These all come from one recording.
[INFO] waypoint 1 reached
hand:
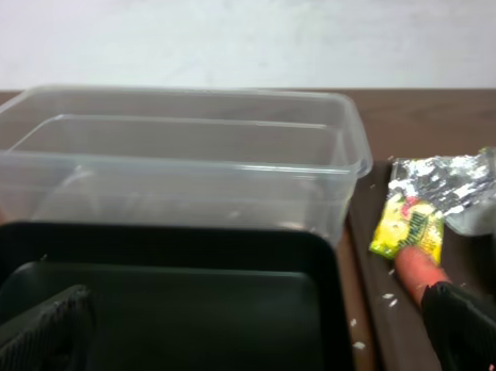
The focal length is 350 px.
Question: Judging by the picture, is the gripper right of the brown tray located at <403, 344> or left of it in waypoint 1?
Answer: Left

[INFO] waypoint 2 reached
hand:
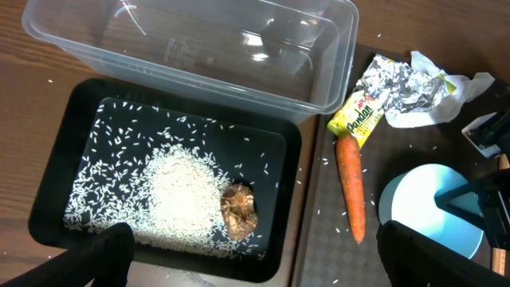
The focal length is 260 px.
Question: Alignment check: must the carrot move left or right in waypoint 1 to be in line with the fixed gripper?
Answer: Left

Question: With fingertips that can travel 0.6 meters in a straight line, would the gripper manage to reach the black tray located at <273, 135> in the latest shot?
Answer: Yes

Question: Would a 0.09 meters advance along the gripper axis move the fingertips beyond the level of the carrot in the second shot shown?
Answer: No

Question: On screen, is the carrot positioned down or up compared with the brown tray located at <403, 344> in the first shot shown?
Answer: Up

